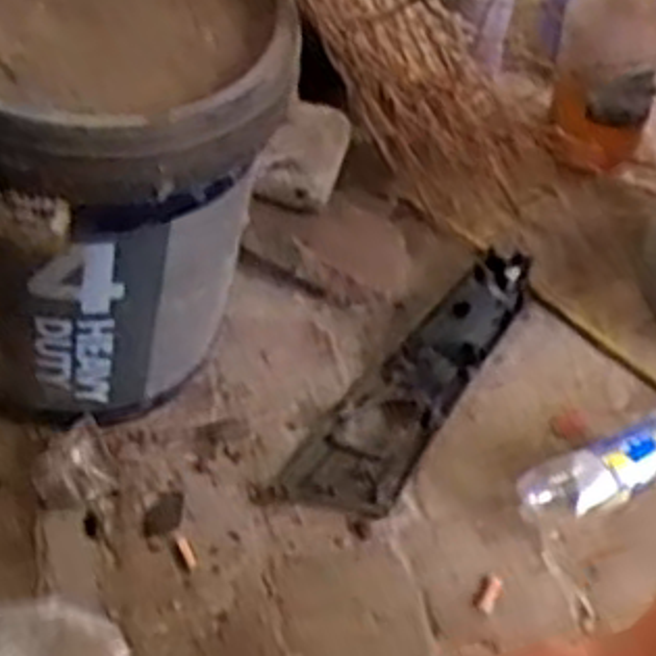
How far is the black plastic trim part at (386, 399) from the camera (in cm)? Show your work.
Opposite edges: (515, 250), (323, 507)
Actual span ≈ 28.9 cm
Apparent span = √((515 − 323)² + (507 − 250)²) = 321 px
Focal length ≈ 1180 px
Distance from the camera = focal length × actual span ÷ apparent span = 1180 × 28.9 ÷ 321 = 106.2 cm
